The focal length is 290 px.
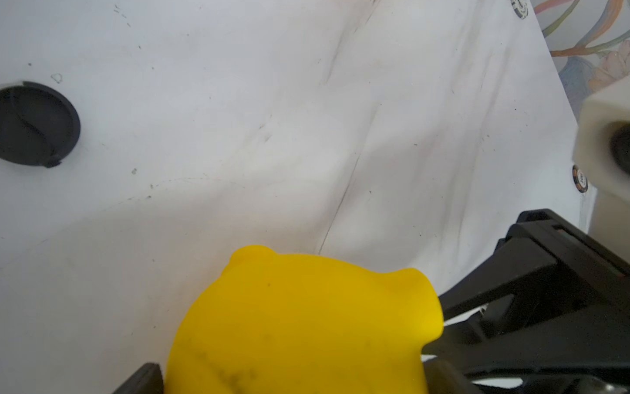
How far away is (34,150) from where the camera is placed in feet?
0.40

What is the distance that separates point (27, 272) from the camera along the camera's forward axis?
115mm

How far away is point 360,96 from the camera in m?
0.24

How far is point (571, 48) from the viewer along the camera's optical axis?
20.63 inches

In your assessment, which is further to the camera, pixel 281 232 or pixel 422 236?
pixel 422 236

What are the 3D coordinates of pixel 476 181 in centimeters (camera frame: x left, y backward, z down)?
(-16.3, -31.0, -1.3)

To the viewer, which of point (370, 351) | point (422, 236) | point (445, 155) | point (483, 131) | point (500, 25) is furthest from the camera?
point (500, 25)

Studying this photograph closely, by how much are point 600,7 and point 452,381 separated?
0.64 metres

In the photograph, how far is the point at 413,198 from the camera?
25.5cm

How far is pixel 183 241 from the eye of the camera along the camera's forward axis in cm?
15.0

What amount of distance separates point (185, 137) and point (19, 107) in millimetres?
69

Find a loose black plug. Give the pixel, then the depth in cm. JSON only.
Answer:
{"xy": [26, 123], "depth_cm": 12.2}

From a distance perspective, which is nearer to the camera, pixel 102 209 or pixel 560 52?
pixel 102 209

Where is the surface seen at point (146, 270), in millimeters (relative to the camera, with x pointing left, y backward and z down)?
(84, -138, 34)

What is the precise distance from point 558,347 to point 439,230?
159 mm

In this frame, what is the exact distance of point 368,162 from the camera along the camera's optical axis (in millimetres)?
235

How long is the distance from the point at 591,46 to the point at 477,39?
285 mm

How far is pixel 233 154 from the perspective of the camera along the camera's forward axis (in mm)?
176
